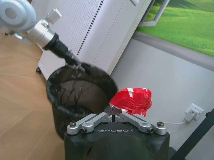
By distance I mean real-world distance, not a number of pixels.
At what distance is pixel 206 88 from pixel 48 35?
0.995 metres

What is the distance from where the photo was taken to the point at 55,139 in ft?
2.030

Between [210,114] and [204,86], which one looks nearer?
[210,114]

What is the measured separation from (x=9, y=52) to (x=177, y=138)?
5.391ft

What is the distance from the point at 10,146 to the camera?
1.626 ft

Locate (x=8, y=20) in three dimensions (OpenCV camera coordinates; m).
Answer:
(-0.246, -0.154, 0.326)

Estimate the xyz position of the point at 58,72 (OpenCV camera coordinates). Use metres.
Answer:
(-0.157, -0.028, 0.439)

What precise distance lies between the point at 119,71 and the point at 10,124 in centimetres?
102.2

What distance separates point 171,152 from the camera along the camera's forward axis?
0.840 m

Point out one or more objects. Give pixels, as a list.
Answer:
- crushed red-and-white can (131, 100)

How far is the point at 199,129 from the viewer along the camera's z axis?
65.2 centimetres

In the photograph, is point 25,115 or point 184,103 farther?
point 184,103

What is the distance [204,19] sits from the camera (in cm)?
92.8

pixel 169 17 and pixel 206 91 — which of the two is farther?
pixel 169 17

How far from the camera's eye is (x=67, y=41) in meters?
0.874

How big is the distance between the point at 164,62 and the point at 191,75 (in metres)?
0.226

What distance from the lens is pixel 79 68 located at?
1.556ft

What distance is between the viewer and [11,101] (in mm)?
706
